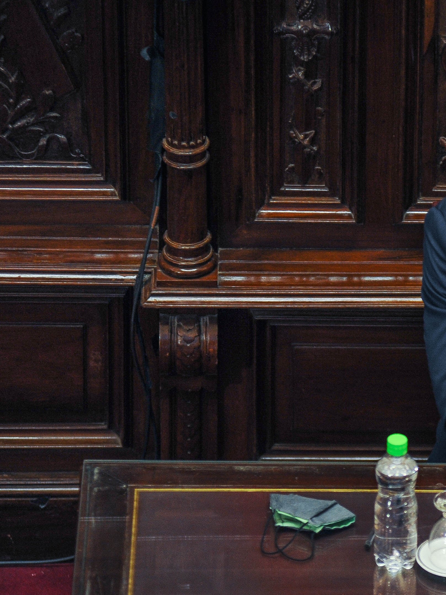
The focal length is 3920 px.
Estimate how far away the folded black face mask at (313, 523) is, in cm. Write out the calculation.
Edge pixels: (265, 523), (351, 523)
True span ≈ 14.2 cm
Span in pixels = 351 − 265 = 86 px
Distance = focal length × true span ÷ span in pixels = 3920 × 14.2 ÷ 86 = 647.3 cm
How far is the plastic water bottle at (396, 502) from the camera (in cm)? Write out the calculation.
Edge pixels: (396, 433), (395, 571)
True span ≈ 22.6 cm
Span in pixels = √((396 − 395)² + (571 − 433)²) = 138 px
Distance = focal length × true span ÷ span in pixels = 3920 × 22.6 ÷ 138 = 642.0 cm
